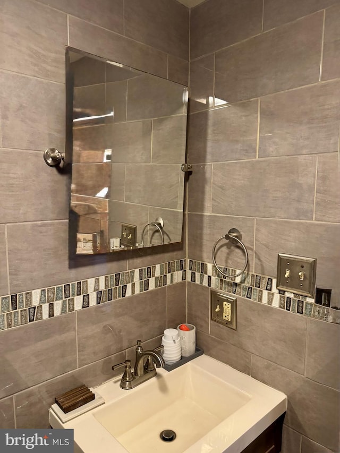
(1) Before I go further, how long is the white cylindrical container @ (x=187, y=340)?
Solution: 0.11 meters.
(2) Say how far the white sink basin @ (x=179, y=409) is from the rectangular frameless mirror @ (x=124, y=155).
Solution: 0.83 meters.
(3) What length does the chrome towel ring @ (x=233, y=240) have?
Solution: 0.16 meters.
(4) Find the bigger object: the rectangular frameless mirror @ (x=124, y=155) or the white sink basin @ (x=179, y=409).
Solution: The white sink basin.
